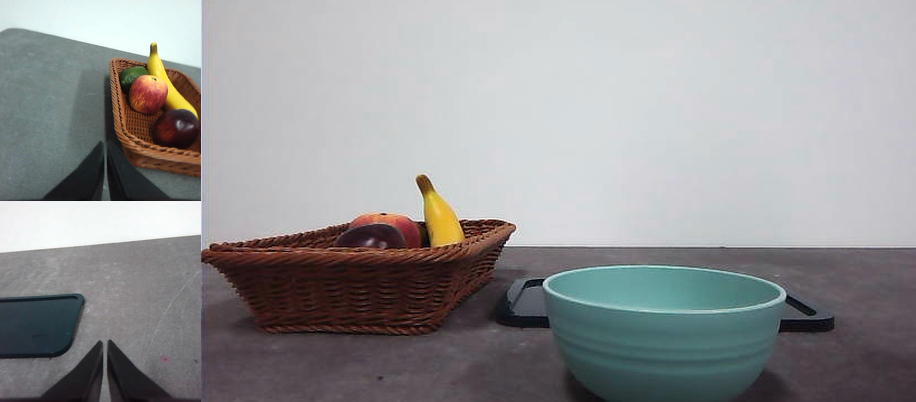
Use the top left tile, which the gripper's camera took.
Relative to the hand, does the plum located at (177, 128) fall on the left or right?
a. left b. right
b
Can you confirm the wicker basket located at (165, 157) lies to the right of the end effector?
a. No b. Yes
b
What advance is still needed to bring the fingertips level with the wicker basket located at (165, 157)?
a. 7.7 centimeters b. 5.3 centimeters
a
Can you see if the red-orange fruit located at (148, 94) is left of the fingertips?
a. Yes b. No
b
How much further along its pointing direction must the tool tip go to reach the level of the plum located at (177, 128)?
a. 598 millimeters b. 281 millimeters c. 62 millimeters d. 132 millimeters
d
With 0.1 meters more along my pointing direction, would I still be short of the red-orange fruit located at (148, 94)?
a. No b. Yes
b
